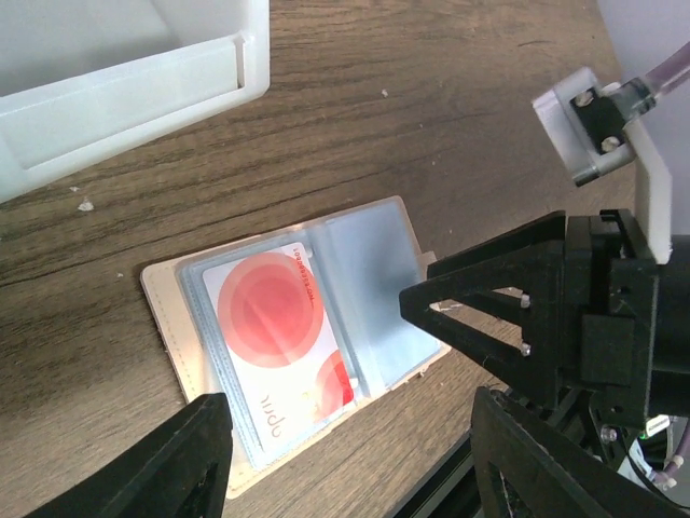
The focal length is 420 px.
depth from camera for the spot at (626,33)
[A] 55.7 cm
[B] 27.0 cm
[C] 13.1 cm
[A] 55.7 cm
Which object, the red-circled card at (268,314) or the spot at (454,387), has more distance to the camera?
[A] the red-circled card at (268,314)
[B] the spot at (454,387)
[B] the spot at (454,387)
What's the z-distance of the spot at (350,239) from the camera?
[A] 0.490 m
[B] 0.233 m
[B] 0.233 m
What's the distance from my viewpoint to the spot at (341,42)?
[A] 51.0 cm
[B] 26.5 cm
[B] 26.5 cm
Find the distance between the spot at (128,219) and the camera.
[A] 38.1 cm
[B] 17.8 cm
[B] 17.8 cm
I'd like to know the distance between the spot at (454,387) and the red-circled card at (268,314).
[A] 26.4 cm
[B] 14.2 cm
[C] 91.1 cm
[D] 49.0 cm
[B] 14.2 cm
